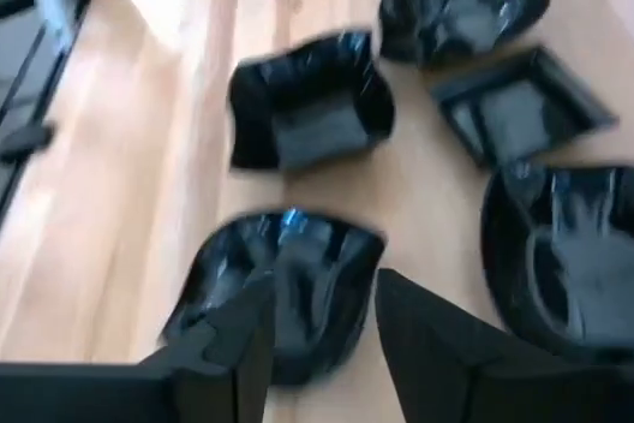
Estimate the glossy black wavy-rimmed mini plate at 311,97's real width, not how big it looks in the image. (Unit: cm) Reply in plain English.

Close to 8.7 cm.

